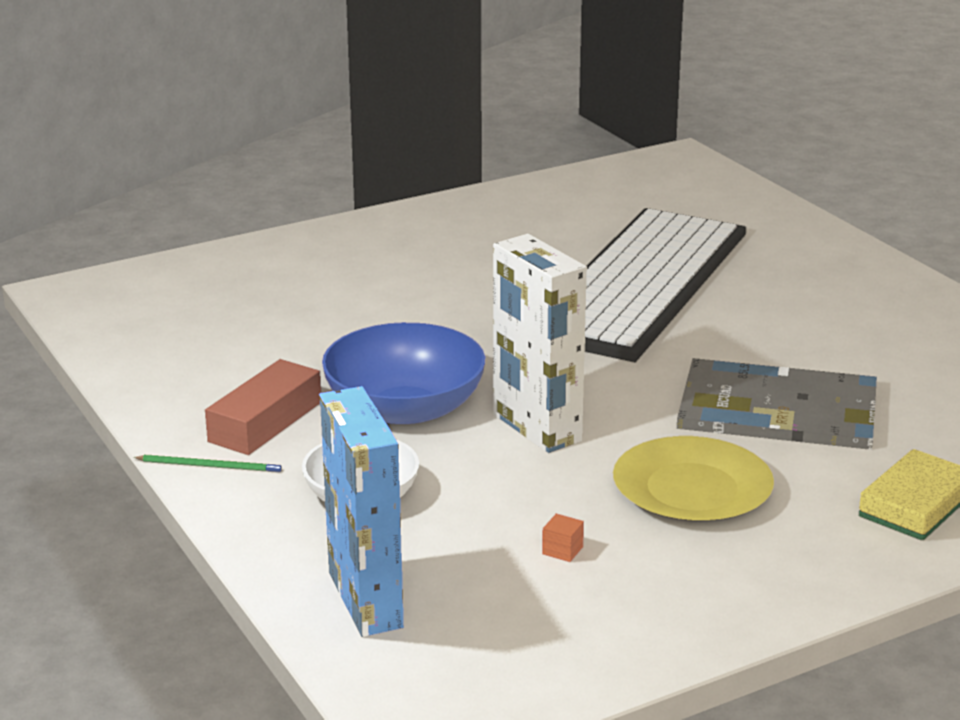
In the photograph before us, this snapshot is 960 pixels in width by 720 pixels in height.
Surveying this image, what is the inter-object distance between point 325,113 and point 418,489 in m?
3.51

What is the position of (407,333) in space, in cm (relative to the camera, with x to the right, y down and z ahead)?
(-7.4, -2.7, 182.6)

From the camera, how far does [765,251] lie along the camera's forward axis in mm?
2100

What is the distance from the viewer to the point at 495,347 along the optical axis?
67.81 inches

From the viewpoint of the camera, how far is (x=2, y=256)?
4.19 meters

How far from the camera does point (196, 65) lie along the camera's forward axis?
4.59 m

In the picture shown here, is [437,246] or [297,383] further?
[437,246]

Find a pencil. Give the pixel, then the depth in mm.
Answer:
(210, 463), 1672 mm

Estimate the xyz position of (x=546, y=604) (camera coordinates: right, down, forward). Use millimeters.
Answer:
(55, 201, 1483)

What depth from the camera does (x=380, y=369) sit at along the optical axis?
181.7cm

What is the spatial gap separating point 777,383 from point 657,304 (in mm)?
198

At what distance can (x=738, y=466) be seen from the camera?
1.66 meters

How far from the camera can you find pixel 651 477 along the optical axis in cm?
165.1

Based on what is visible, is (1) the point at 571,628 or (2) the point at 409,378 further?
(2) the point at 409,378

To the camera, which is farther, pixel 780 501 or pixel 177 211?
pixel 177 211

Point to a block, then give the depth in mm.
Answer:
[562, 537], 1529 mm

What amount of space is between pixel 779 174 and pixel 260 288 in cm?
283.0

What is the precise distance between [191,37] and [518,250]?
10.085ft

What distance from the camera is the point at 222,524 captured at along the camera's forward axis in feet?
5.22
